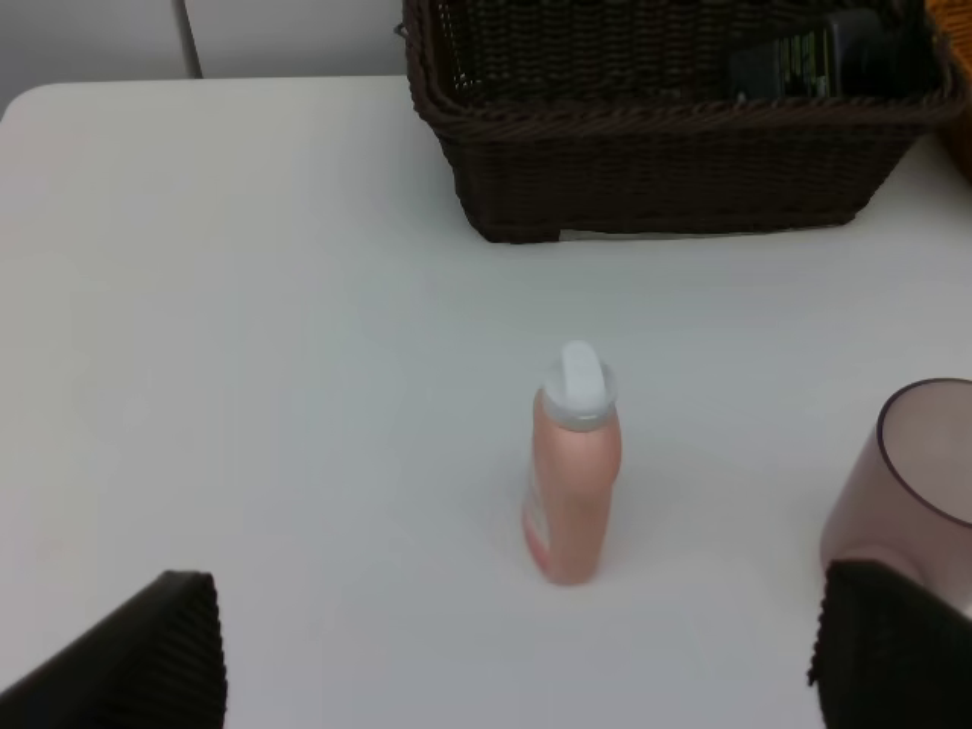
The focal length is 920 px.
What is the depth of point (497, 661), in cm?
38.1
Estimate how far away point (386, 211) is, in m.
0.554
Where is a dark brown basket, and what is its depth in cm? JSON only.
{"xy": [582, 114], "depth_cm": 45.1}
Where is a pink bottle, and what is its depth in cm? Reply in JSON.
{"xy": [574, 470], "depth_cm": 34.1}
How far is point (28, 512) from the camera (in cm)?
41.8
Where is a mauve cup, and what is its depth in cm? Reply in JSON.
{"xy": [902, 509], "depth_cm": 33.3}
